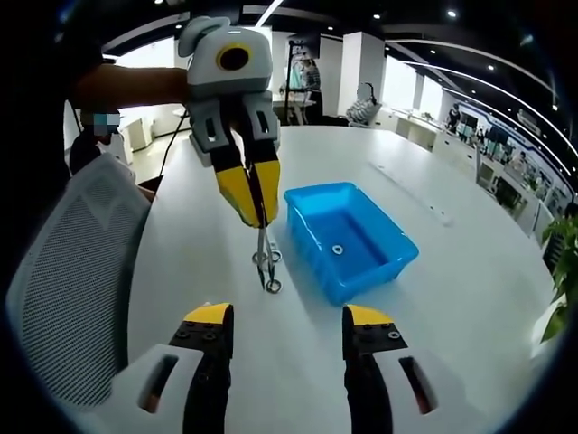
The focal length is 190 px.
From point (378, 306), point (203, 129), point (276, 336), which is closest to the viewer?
point (203, 129)

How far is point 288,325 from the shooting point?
0.178m

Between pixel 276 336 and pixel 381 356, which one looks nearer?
pixel 381 356

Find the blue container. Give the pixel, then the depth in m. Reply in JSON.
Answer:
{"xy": [370, 273], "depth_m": 0.168}

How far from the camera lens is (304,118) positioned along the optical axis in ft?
7.257

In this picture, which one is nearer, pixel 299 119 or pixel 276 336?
pixel 276 336

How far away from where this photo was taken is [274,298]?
0.201 meters

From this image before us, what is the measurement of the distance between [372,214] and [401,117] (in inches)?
123.37

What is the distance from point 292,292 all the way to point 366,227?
0.154 metres

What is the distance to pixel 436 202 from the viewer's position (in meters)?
0.384

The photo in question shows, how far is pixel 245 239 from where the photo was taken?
269 mm

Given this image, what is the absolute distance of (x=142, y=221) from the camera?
29.5 centimetres

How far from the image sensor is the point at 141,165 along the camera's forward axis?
229.0 cm

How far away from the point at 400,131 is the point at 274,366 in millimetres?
3391

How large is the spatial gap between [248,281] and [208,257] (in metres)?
0.070

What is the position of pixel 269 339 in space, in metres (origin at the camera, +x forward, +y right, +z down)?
(0.164, -0.021, 0.119)

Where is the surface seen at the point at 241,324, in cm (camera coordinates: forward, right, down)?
(17.4, -5.1, 10.8)

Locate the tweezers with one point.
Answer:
[262,246]

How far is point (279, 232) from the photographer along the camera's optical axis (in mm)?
283
